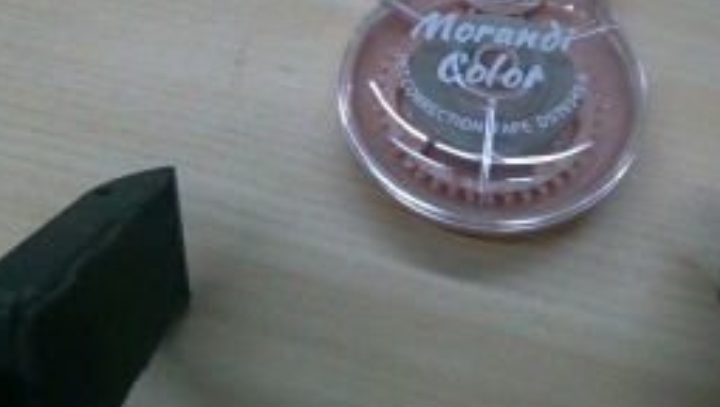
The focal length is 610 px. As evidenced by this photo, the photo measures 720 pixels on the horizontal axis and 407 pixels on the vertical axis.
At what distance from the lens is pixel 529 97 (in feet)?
0.321

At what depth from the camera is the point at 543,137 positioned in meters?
0.097

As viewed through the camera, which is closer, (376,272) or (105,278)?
(105,278)

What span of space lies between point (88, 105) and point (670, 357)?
0.377ft

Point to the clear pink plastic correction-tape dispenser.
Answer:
(492, 77)

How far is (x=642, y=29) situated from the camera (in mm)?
123

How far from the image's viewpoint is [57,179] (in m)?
0.116

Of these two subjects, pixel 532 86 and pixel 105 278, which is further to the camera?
pixel 532 86

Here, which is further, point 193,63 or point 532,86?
point 193,63

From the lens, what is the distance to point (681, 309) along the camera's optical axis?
10.0 cm

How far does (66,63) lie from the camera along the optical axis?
127 millimetres

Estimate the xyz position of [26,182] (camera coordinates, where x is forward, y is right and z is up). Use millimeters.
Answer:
(117, -61, 4)

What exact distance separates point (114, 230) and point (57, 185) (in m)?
0.053

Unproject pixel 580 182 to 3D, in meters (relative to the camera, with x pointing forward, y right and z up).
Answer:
(0.099, 0.036, 0.004)

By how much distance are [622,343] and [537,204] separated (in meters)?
0.026

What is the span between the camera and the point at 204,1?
13.2 centimetres

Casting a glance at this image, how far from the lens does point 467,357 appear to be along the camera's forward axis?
3.91 inches
